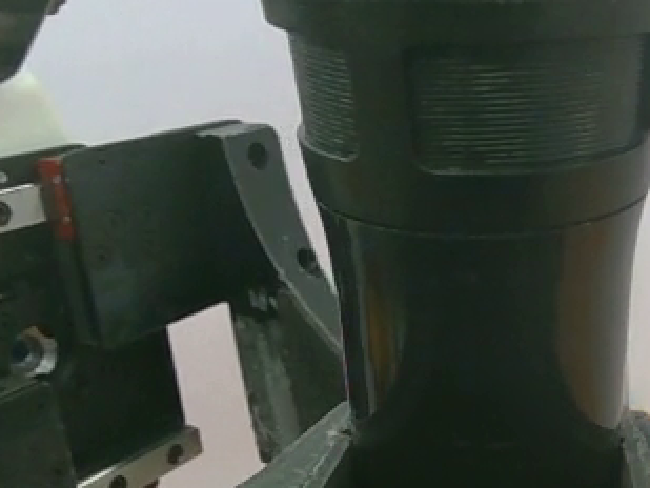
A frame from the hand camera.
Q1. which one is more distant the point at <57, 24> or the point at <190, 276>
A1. point at <57, 24>

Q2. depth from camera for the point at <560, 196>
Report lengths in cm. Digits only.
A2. 9.2

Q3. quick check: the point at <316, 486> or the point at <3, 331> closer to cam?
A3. point at <316, 486>

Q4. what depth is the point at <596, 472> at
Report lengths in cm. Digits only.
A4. 11.0

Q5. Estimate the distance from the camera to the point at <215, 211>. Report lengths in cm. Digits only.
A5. 26.0

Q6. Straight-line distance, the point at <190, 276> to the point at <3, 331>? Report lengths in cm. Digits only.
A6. 4.9

